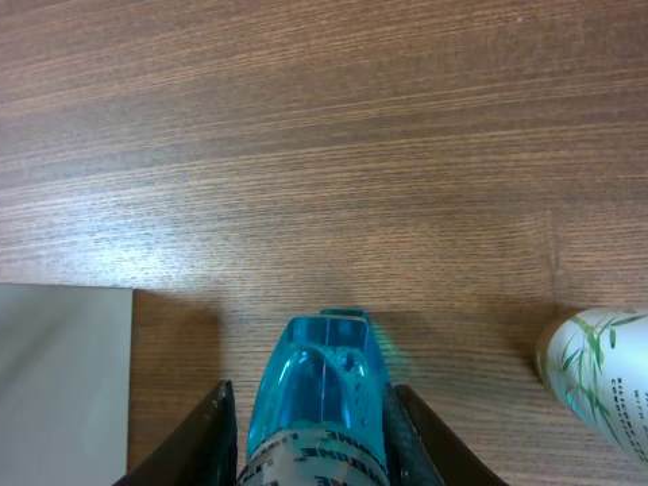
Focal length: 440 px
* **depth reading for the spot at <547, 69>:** 23.1 cm
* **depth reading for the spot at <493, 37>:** 24.0 cm
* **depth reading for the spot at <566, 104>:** 22.7 cm
